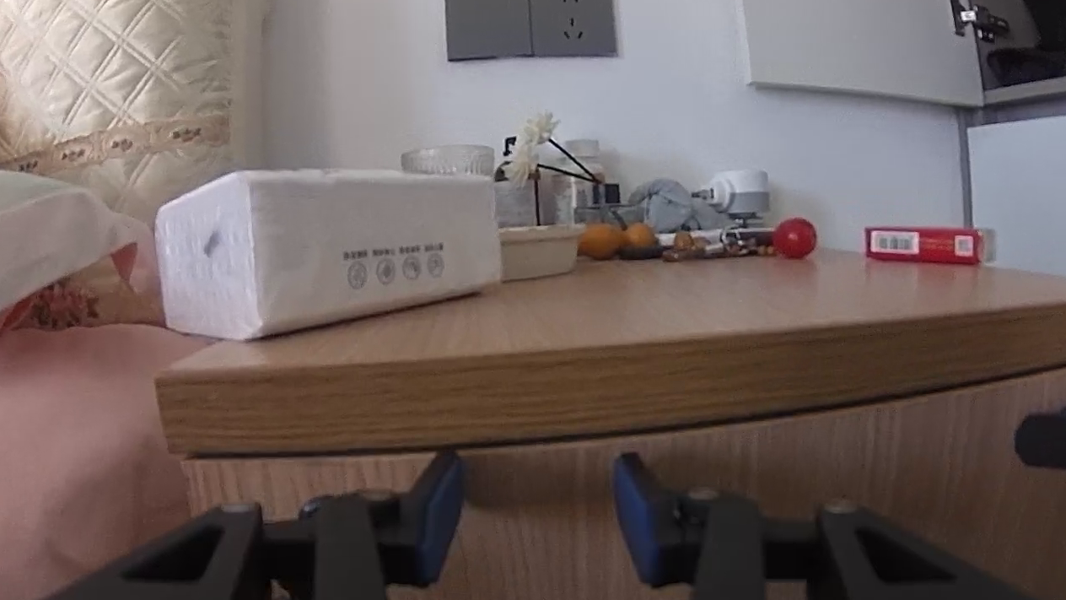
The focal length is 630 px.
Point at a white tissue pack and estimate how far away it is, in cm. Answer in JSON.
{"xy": [261, 252], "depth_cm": 19.3}
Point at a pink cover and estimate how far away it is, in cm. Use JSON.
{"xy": [23, 466], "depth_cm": 18.2}
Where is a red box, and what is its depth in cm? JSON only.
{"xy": [894, 245], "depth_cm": 36.4}
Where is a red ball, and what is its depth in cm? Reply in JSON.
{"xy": [795, 237], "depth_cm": 41.1}
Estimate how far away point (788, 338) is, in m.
0.17
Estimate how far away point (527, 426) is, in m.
0.17
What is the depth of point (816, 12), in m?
0.60
